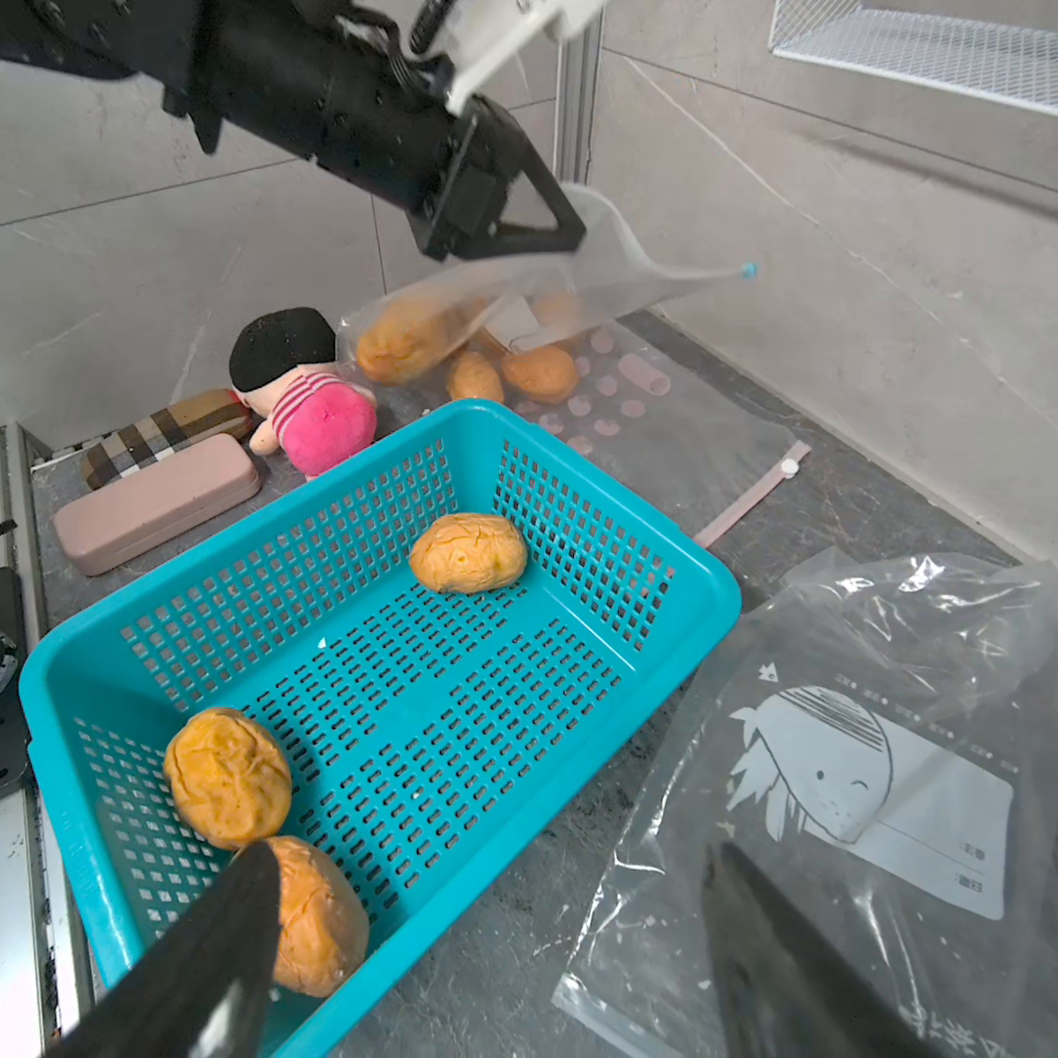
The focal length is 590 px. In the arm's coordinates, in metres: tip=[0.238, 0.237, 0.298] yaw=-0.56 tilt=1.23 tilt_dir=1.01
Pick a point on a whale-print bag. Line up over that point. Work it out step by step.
Whale-print bag: at (868, 736)
Spot straight below the gripper: (498, 1053)
Gap right in the image ≈ 0.211 m
Gap up in the image ≈ 0.126 m
Image right, in the arm's axes = (cos(yaw), sin(yaw)) = (cos(-0.56), sin(-0.56)) = (0.847, -0.531)
Image up, in the arm's axes = (-sin(yaw), cos(yaw)) = (0.531, 0.847)
Move = gap right * image right + gap up * image up = 0.211 * (0.847, -0.531) + 0.126 * (0.531, 0.847) = (0.246, -0.005) m
New position = tip + move = (0.238, 0.237) + (0.246, -0.005) = (0.484, 0.232) m
Distance to move = sqrt(0.246^2 + (-0.005)^2) = 0.246 m
Lined up before the move (within 0.02 m)? 0.246 >= 0.02, so no
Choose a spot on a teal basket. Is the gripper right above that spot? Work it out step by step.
Teal basket: at (444, 711)
Spot straight below the gripper: (498, 1053)
Gap right in the image ≈ -0.039 m
Gap up in the image ≈ 0.174 m
Image right, in the arm's axes = (cos(yaw), sin(yaw)) = (cos(-0.56), sin(-0.56)) = (0.847, -0.531)
Image up, in the arm's axes = (-sin(yaw), cos(yaw)) = (0.531, 0.847)
Move = gap right * image right + gap up * image up = -0.039 * (0.847, -0.531) + 0.174 * (0.531, 0.847) = (0.059, 0.168) m
New position = tip + move = (0.238, 0.237) + (0.059, 0.168) = (0.297, 0.405) m
Distance to move = sqrt(0.059^2 + 0.168^2) = 0.178 m
Lined up (within 0.02 m)? 0.178 >= 0.02, so no
